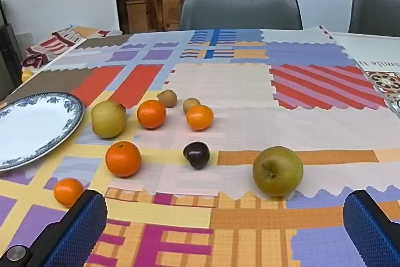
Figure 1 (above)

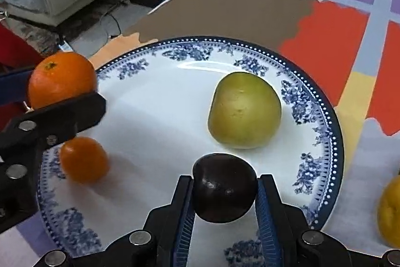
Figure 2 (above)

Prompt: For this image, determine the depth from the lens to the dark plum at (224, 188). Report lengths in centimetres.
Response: 11 centimetres

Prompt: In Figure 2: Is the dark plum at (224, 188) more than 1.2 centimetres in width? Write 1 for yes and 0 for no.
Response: 1

